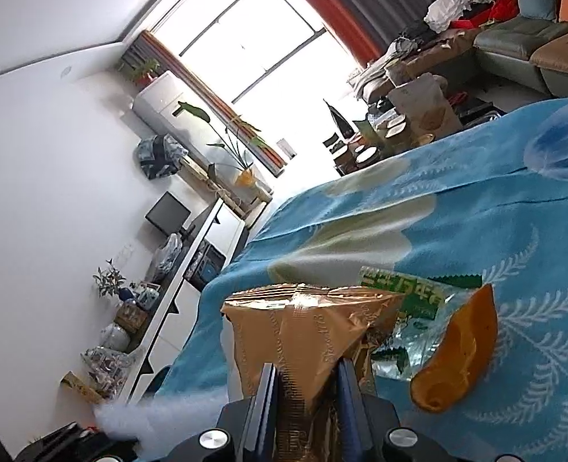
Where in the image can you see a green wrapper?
[411, 300]

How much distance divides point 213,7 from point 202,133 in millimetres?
1502

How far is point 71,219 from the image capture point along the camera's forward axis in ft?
6.98

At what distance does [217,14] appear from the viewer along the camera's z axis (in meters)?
3.29

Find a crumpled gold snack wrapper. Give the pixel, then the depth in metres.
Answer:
(302,326), 0.137 metres

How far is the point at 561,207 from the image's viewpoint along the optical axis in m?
0.16

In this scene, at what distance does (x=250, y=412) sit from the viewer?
9.3 centimetres

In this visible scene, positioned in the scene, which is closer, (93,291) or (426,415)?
(426,415)

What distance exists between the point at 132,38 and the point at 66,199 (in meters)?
2.06

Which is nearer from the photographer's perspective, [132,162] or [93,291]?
[93,291]

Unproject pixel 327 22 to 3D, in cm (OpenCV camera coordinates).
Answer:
(38.0, -205.4, 299.4)

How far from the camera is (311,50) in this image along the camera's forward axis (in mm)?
3488

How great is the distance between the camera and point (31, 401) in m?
1.29

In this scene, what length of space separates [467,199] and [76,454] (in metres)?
0.33

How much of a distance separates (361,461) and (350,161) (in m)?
1.07

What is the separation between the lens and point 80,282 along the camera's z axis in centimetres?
193.4

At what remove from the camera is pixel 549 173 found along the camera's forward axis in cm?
18.1

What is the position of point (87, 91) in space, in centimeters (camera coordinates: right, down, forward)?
(-192.6, -144.9, 290.0)

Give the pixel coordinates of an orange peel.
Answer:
(457, 355)

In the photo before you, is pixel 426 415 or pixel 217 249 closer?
pixel 426 415
